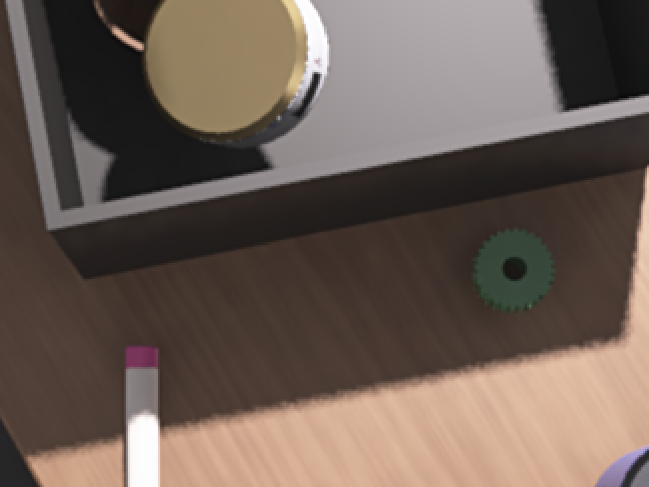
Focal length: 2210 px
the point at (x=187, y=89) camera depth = 103.9 cm
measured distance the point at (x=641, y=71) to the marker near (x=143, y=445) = 31.2 cm
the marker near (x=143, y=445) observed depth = 111.9 cm
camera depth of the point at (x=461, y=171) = 104.8 cm
